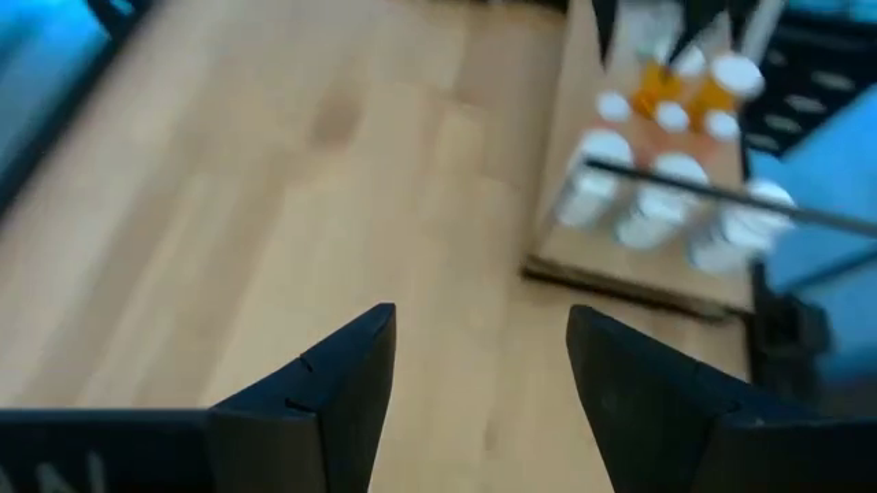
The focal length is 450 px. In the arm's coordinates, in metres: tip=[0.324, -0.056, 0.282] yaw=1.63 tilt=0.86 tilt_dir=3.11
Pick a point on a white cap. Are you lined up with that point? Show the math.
White cap: at (613, 107)
Going straight down, the gripper lands at: (420, 445)
Error right in the image ≈ 0.157 m
Error up in the image ≈ 0.266 m
Image right, in the arm's axes = (cos(yaw), sin(yaw)) = (cos(1.63), sin(1.63)) = (-0.059, 0.998)
Image up, in the arm's axes = (-sin(yaw), cos(yaw)) = (-0.998, -0.059)
Move = error right × image right + error up × image up = 0.157 × (-0.059, 0.998) + 0.266 × (-0.998, -0.059) = (-0.275, 0.141) m
New position = tip + move = (0.324, -0.056) + (-0.275, 0.141) = (0.049, 0.085) m
Distance to move = √((-0.275)² + 0.141²) = 0.309 m
Lined up (within 0.02 m)? 0.309 ≥ 0.02, so no
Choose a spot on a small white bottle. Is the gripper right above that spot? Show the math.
Small white bottle: at (592, 186)
Going straight down, the gripper lands at: (420, 445)
Error right in the image ≈ 0.125 m
Error up in the image ≈ 0.177 m
Image right, in the arm's axes = (cos(yaw), sin(yaw)) = (cos(1.63), sin(1.63)) = (-0.059, 0.998)
Image up, in the arm's axes = (-sin(yaw), cos(yaw)) = (-0.998, -0.059)
Move = error right × image right + error up × image up = 0.125 × (-0.059, 0.998) + 0.177 × (-0.998, -0.059) = (-0.184, 0.114) m
New position = tip + move = (0.324, -0.056) + (-0.184, 0.114) = (0.140, 0.058) m
Distance to move = √((-0.184)² + 0.114²) = 0.216 m
Lined up (within 0.02 m)? 0.216 ≥ 0.02, so no
